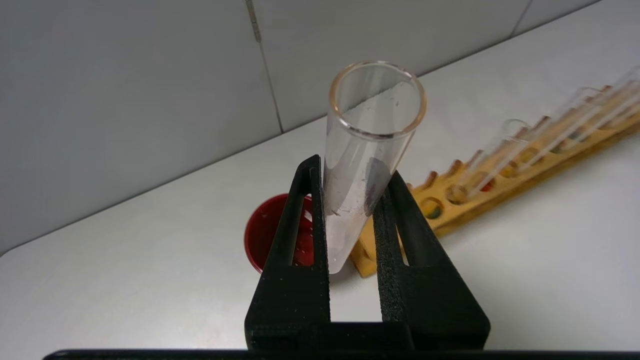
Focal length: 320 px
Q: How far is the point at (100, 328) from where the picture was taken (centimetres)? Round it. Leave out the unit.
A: 35
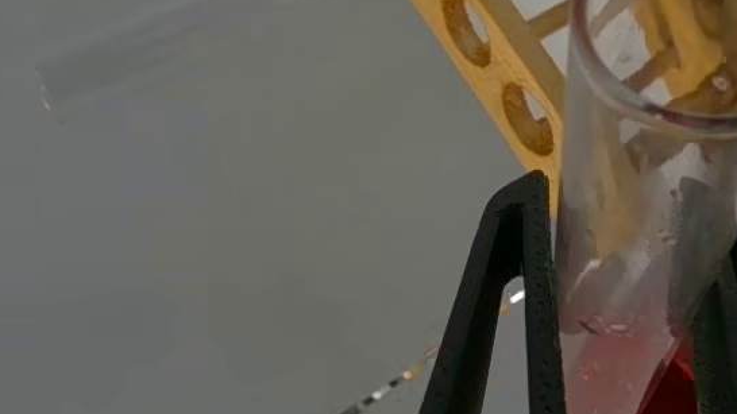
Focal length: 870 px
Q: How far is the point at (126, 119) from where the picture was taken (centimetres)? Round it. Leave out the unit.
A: 43
